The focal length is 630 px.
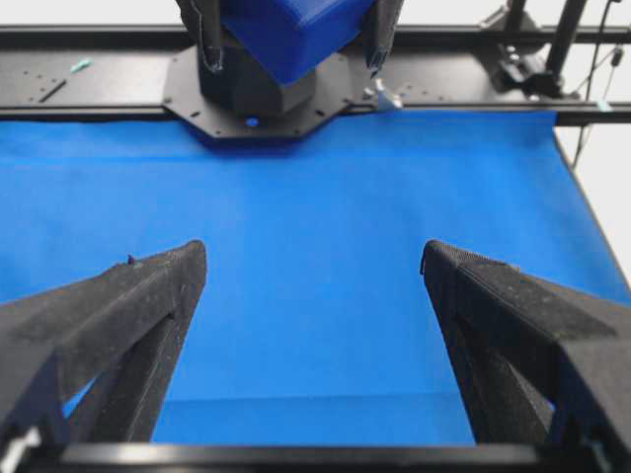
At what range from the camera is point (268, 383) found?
1.503 ft

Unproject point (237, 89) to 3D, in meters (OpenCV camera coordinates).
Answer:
(-0.076, -0.144, 0.614)

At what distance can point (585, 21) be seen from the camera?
33.21 inches

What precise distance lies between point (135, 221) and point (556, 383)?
0.510 m

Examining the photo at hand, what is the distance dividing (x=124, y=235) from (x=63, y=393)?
0.475 metres

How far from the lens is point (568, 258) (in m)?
0.554

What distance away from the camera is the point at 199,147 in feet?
2.050

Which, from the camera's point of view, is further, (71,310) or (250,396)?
(250,396)

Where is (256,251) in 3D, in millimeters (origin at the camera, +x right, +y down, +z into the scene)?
(-51, 13, 544)

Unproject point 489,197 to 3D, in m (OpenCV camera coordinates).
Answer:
(0.166, -0.037, 0.602)

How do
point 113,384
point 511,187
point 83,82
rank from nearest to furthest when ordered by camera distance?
1. point 113,384
2. point 511,187
3. point 83,82

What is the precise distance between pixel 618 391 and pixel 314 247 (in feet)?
1.525

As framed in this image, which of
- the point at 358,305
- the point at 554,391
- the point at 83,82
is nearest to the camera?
the point at 554,391

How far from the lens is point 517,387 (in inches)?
5.11

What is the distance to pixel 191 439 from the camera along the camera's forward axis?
16.77 inches

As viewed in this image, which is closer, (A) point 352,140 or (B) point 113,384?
(B) point 113,384

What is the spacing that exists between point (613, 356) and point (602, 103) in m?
0.676

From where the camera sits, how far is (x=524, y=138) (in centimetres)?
66.1

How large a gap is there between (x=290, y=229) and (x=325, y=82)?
198mm

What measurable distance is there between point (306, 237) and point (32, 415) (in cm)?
47.1

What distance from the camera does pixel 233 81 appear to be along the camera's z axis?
1.998ft

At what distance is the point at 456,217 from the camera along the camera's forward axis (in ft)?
1.912
